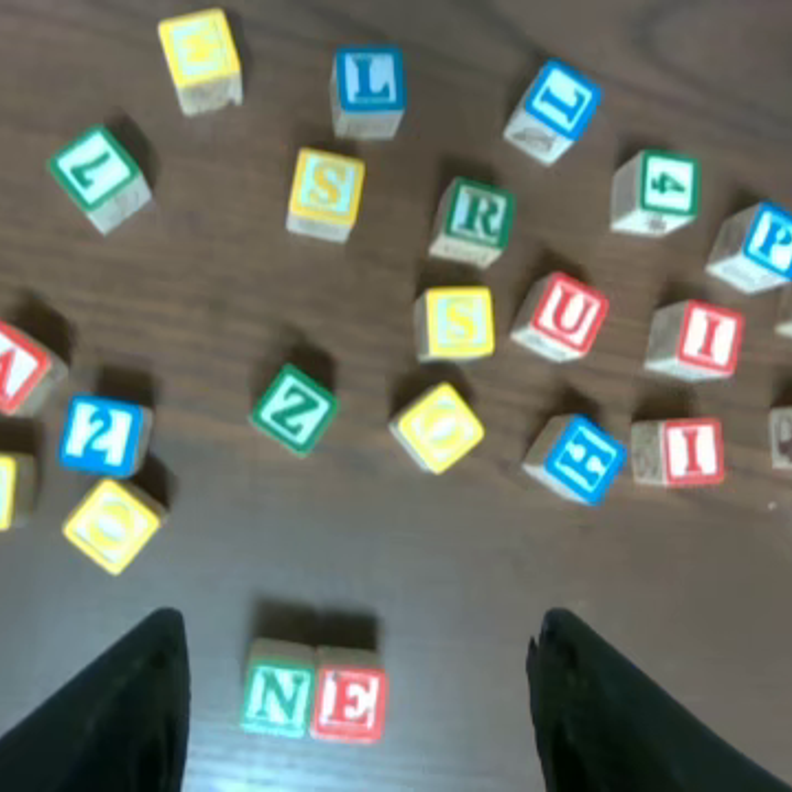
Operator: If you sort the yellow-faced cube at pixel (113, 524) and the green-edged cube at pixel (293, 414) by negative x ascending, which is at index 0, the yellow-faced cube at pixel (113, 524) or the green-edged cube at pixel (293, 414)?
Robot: The green-edged cube.
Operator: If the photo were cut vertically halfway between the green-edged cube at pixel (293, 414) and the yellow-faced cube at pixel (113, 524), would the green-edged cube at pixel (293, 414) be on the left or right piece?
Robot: Right.
